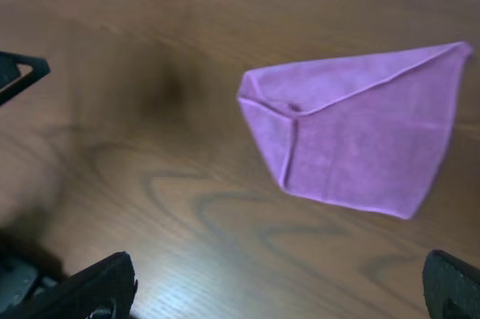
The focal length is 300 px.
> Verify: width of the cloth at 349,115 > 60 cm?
no
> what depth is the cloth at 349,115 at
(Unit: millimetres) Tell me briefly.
In camera coordinates, the cloth at 349,115 has a depth of 423 mm.
